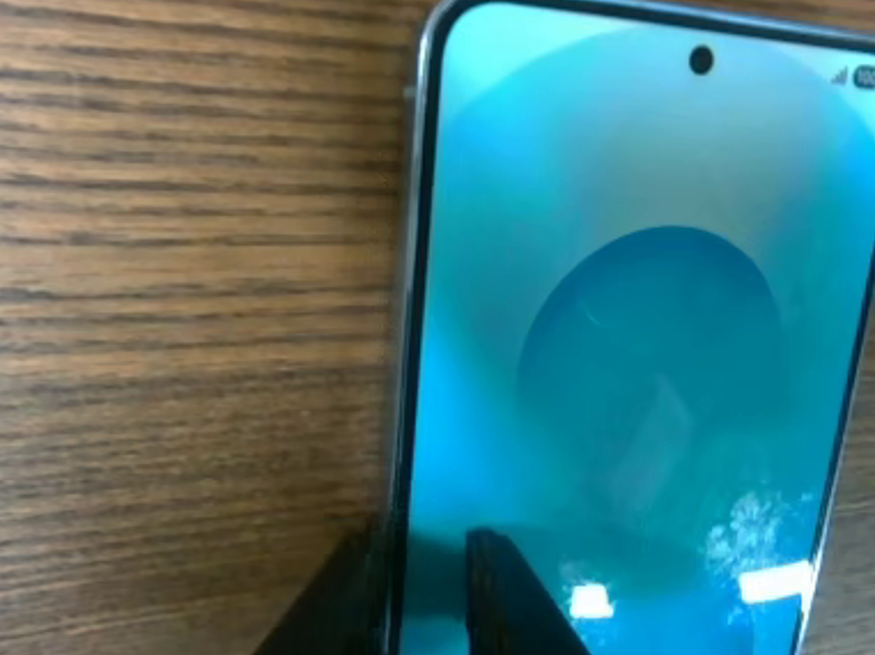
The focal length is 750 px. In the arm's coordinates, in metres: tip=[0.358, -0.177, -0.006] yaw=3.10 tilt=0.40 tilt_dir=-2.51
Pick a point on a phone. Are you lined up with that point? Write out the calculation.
Phone: pixel (655, 159)
Spot straight below the gripper: (429, 571)
Error right in the image ≈ 0.024 m
Error up in the image ≈ 0.052 m
Image right, in the arm's axes = (cos(yaw), sin(yaw)) = (cos(3.10), sin(3.10)) = (-0.999, 0.042)
Image up, in the arm's axes = (-sin(yaw), cos(yaw)) = (-0.042, -0.999)
Move = error right * image right + error up * image up = 0.024 * (-0.999, 0.042) + 0.052 * (-0.042, -0.999) = (-0.026, -0.051) m
Goal = tip + move = (0.358, -0.177) + (-0.026, -0.051) = (0.332, -0.228) m
Length of the move = sqrt((-0.026)^2 + (-0.051)^2) = 0.057 m
Lined up (within 0.02 m)? 0.057 >= 0.02, so no
